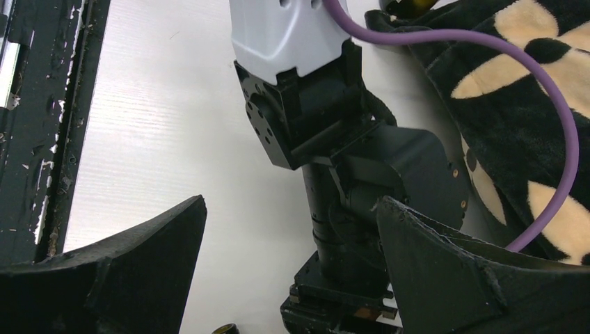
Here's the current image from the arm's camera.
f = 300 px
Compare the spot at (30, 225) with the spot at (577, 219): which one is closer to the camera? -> spot at (577, 219)
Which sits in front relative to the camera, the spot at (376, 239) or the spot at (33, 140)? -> spot at (376, 239)
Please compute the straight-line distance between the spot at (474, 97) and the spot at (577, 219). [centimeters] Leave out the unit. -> 15.3
